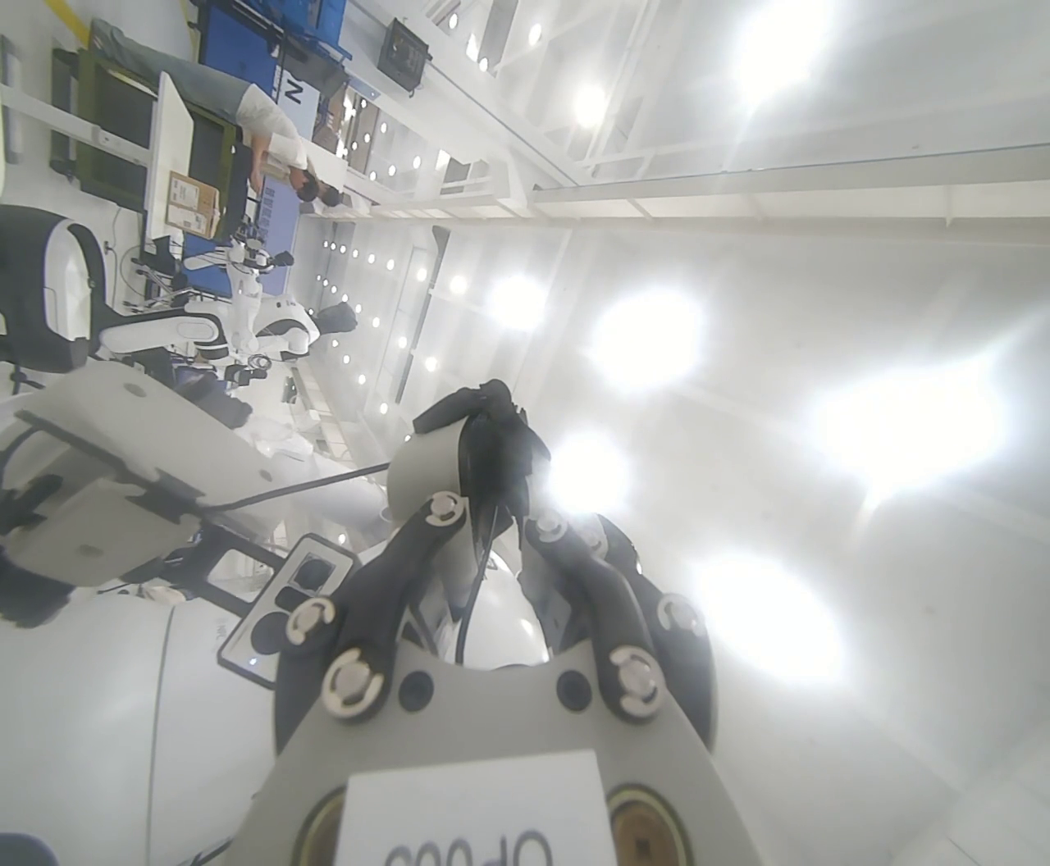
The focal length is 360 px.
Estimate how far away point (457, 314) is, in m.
4.93
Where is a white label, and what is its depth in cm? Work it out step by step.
Location: (537, 810)
Endpoints: (344, 808), (606, 808)
Size in the image = 606 - 344 = 262 px
True size: about 3.6 cm
Distance = focal length * true size / size in the image = 360 * 3.6 / 262 = 4.9 cm
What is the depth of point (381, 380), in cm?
641.0
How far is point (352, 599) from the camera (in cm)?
7.8
